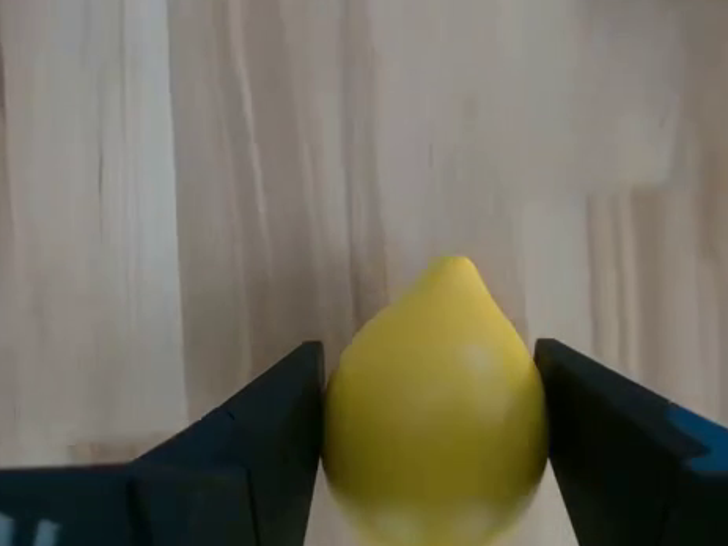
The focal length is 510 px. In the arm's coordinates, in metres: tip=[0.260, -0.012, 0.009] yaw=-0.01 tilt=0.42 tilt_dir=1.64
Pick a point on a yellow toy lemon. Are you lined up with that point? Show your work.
Yellow toy lemon: at (434, 394)
Spot straight below the gripper: (437, 363)
Gap right in the picture ≈ -0.002 m
Gap up in the picture ≈ -0.002 m
Picture right, in the arm's axes = (cos(yaw), sin(yaw)) = (cos(-0.01), sin(-0.01)) = (1.000, -0.010)
Picture up, in the arm's axes = (-sin(yaw), cos(yaw)) = (0.010, 1.000)
Move = gap right * picture right + gap up * picture up = -0.002 * (1.000, -0.010) + (-0.002) * (0.010, 1.000) = (-0.002, -0.002) m
New position = tip + move = (0.260, -0.012) + (-0.002, -0.002) = (0.258, -0.014) m
Distance to move = sqrt((-0.002)^2 + (-0.002)^2) = 0.003 m
Lined up (within 0.02 m)? 0.003 < 0.02, so yes
